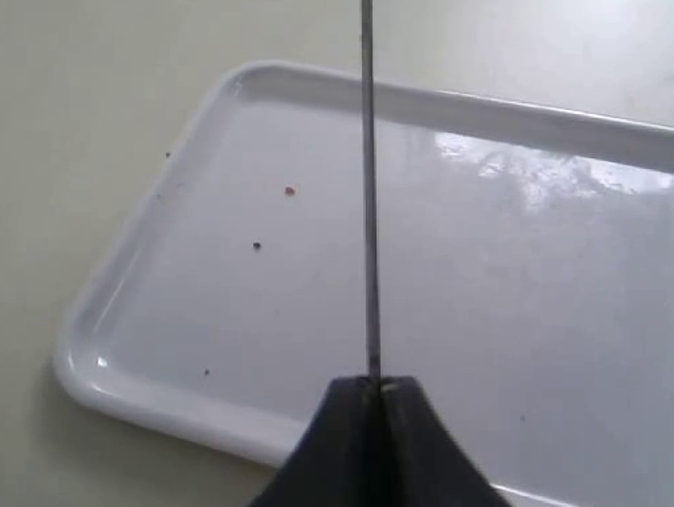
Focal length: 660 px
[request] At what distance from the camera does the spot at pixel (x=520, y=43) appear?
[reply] It's roughly 35.5 centimetres from the lens.
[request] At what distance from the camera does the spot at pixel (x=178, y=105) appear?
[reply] It's roughly 34.6 centimetres from the lens.
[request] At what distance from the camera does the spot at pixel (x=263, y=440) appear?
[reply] It's roughly 23.4 centimetres from the lens.
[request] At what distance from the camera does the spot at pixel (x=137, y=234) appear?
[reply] It's roughly 29.1 centimetres from the lens.
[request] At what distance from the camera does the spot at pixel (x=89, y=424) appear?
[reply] It's roughly 25.1 centimetres from the lens.
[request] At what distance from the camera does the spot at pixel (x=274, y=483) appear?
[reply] It's roughly 8.3 centimetres from the lens.
